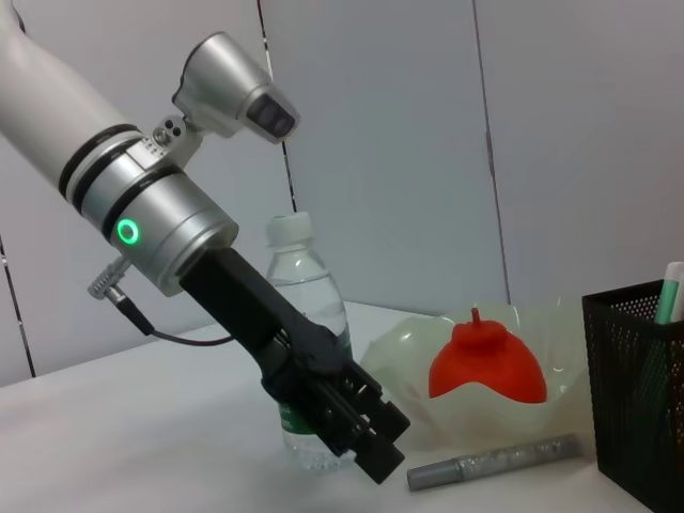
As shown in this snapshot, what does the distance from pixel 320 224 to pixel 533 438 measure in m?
0.590

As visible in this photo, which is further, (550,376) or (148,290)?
(148,290)

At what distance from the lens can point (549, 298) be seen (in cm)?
65.0

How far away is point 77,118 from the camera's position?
35.0cm

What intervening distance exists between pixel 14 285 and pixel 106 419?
275 mm

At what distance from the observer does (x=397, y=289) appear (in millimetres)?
852

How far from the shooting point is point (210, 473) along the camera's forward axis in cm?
48.0

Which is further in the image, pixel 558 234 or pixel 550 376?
pixel 558 234

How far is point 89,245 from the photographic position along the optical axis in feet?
2.790

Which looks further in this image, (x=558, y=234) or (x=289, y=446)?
(x=558, y=234)

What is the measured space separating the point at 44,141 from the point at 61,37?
1.798ft

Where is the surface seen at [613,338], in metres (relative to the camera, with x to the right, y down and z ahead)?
(0.142, 0.043, 0.351)

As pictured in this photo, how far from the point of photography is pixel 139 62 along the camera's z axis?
0.867 m

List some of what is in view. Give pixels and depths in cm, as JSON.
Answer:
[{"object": "silver pen-like stick", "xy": [497, 464], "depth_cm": 41.4}, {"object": "bottle", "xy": [322, 301], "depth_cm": 43.8}]

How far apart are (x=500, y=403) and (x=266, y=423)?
0.230 metres

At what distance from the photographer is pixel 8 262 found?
0.800 metres

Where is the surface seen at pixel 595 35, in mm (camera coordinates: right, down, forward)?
(207, -187, 548)

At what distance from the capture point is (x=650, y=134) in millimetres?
529
